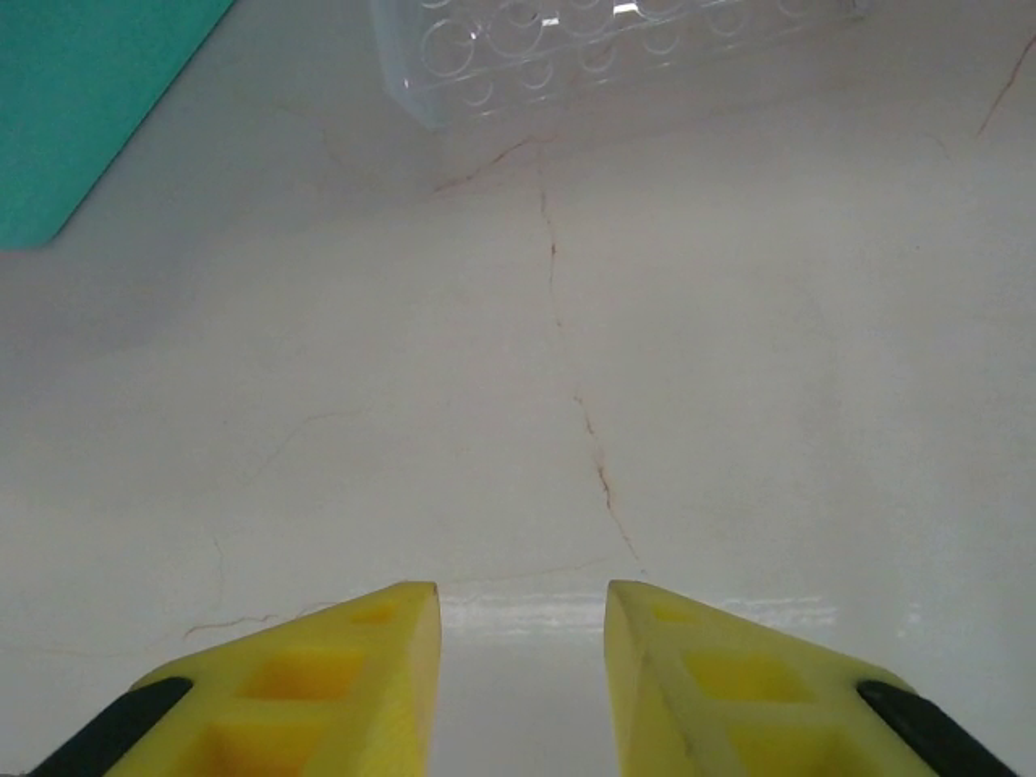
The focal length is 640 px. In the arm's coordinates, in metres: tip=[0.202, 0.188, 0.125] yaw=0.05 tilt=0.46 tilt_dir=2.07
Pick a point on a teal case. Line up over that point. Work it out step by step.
Teal case: at (84, 65)
Where the gripper would land: (596, 474)
Gap right in the picture ≈ -0.153 m
Gap up in the picture ≈ 0.127 m
Picture right, in the arm's axes = (cos(yaw), sin(yaw)) = (cos(0.05), sin(0.05)) = (0.999, 0.050)
Picture up, in the arm's axes = (-sin(yaw), cos(yaw)) = (-0.050, 0.999)
Move = gap right · picture right + gap up · picture up = -0.153 · (0.999, 0.050) + 0.127 · (-0.050, 0.999) = (-0.159, 0.119) m
New position = tip + move = (0.202, 0.188) + (-0.159, 0.119) = (0.043, 0.307) m
Length of the move = √((-0.159)² + 0.119²) = 0.199 m
Lined up before moving (within 0.02 m)? 0.199 ≥ 0.02, so no
